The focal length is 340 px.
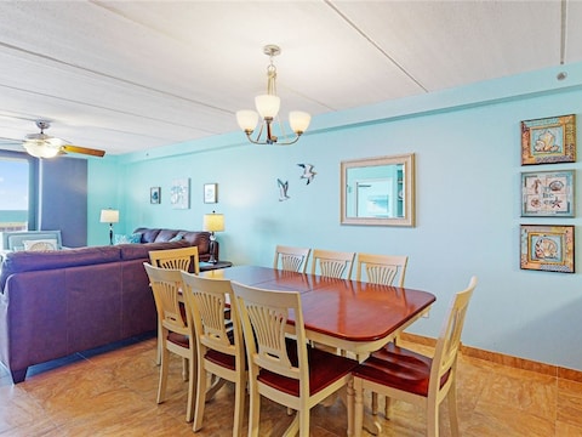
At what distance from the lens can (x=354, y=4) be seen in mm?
1772

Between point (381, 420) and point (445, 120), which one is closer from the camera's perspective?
point (381, 420)

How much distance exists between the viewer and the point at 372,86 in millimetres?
2938

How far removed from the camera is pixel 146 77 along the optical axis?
9.64 ft

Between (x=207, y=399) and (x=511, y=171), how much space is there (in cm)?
290

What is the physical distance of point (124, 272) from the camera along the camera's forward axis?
132 inches

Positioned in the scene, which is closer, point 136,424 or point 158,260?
point 136,424

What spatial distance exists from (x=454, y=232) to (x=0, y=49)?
3661 mm

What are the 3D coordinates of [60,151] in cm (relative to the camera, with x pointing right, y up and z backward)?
(-277, 82, -449)

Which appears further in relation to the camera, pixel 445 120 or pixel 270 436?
pixel 445 120

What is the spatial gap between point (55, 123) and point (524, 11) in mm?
5004

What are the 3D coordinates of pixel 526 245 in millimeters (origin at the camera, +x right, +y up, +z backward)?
(1905, -220, -2569)

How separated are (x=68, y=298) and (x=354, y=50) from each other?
2.96 metres

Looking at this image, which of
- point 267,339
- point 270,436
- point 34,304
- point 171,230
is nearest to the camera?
point 267,339

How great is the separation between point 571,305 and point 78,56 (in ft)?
13.3

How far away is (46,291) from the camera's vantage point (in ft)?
9.54

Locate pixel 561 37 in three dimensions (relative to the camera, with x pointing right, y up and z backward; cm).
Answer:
(170, 114, -197)

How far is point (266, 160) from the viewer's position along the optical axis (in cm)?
464

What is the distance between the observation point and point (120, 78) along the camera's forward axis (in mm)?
2989

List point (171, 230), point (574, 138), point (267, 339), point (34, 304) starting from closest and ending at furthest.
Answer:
point (267, 339)
point (574, 138)
point (34, 304)
point (171, 230)

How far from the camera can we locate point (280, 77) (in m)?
2.80

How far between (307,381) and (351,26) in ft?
6.39

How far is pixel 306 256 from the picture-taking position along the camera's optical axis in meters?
3.18
